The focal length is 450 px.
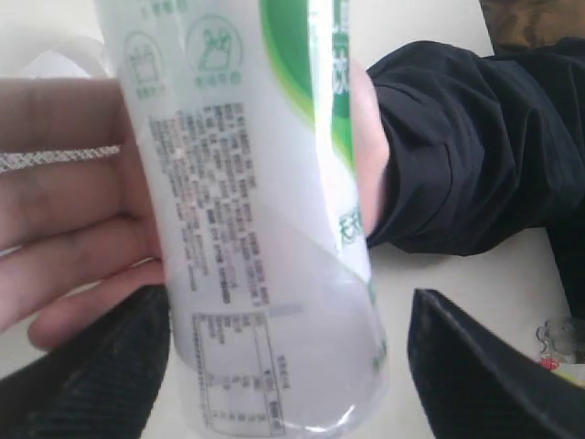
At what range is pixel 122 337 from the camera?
0.292 feet

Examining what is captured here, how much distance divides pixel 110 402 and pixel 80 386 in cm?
1.5

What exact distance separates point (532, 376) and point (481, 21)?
0.557 meters

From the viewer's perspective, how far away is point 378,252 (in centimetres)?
37.1

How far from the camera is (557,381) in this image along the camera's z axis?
76 mm

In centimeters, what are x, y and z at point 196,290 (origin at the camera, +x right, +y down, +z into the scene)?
(-2.2, 2.2, 10.8)

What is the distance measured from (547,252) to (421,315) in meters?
0.524

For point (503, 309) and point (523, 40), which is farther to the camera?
point (523, 40)

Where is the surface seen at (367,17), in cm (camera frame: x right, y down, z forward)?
(7.0, -16.4, 40.9)

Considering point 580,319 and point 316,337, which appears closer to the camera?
point 316,337

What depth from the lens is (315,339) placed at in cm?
10.8

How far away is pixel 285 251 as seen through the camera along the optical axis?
104 mm

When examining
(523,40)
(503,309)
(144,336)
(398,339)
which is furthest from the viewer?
(523,40)

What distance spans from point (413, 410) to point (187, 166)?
342 millimetres

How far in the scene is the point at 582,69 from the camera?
388mm

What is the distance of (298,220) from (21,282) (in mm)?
70

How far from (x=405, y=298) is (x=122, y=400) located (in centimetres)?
32.2

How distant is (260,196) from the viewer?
10.1cm

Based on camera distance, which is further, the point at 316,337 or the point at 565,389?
the point at 316,337

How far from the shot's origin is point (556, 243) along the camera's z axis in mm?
547

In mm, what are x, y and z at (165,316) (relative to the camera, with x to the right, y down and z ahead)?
(-32, 30, 114)

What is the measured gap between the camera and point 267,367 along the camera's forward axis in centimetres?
10.7

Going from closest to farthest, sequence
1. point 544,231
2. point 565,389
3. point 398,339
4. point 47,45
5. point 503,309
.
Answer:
point 565,389 < point 47,45 < point 398,339 < point 503,309 < point 544,231
